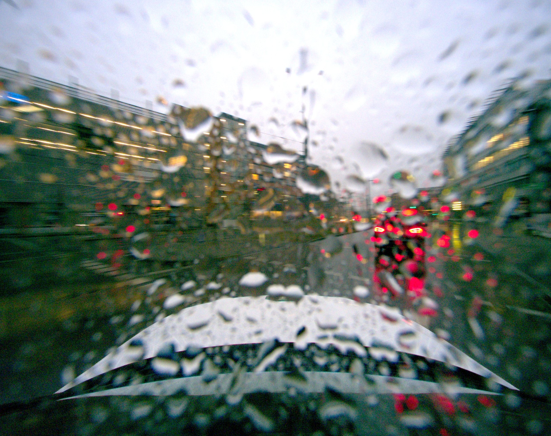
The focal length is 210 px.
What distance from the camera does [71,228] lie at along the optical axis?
33778mm

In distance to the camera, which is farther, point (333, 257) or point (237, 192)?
point (237, 192)

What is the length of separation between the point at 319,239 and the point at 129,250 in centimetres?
1043

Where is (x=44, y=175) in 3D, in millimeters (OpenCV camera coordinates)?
(-35895, -6206, 31543)

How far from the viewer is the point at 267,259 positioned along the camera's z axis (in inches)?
293

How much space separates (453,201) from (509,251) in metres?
57.9

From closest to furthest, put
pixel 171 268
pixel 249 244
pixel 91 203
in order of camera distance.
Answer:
pixel 171 268 < pixel 249 244 < pixel 91 203

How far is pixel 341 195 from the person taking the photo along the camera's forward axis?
23211 millimetres

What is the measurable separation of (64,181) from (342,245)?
145 feet

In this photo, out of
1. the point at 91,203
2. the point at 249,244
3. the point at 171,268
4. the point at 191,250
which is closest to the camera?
the point at 171,268

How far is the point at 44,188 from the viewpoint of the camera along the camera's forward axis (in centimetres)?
3157

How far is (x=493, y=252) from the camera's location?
8714 millimetres

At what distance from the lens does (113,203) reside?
3699cm

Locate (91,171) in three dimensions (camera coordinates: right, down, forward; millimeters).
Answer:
(-32097, -7625, 35281)

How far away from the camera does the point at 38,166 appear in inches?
1235

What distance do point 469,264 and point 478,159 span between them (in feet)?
203

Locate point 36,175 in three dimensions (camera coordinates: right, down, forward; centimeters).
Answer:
(-3662, -609, 3102)

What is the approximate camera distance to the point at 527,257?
731 centimetres

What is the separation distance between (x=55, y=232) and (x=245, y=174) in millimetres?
38308

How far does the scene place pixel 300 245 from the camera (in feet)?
36.0

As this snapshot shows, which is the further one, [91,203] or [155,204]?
[91,203]

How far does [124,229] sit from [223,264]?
40.7 meters

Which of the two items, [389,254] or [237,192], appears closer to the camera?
[389,254]
